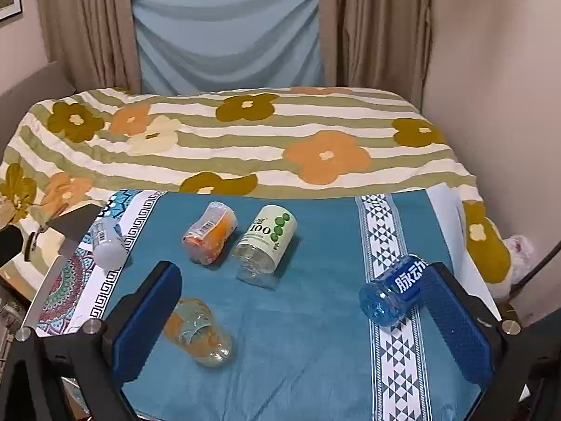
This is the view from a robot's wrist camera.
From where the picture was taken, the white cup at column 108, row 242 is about 15 inches away.
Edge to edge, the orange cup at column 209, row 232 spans 2 inches.
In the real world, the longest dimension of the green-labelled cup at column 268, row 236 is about 5 inches.
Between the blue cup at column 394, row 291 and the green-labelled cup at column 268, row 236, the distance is 7 inches.
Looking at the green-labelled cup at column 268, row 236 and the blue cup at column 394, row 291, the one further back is the green-labelled cup.
